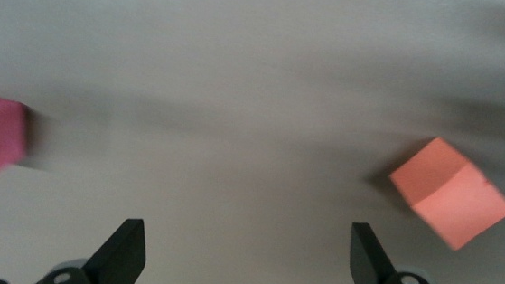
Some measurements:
From the camera's view, the space between the red-pink cube located at 1,117 and the orange block located at 446,191 lies on which side of the orange block located at 446,191, left or right?
[a] right
[b] left
Answer: b
To line the orange block located at 446,191 up vertically with the red-pink cube located at 1,117 in the picture, must the orange block located at 446,191 slide to the right?
[a] yes
[b] no
Answer: b
Once the picture is rotated 180 degrees, which would have the larger top-origin y pixel value, the orange block located at 446,191 or the red-pink cube located at 1,117?
[a] the orange block
[b] the red-pink cube
Answer: b
With y measured downward from the top of the image, whose center has the lower y number, the orange block located at 446,191 or the red-pink cube located at 1,117?
[a] the red-pink cube
[b] the orange block
Answer: a
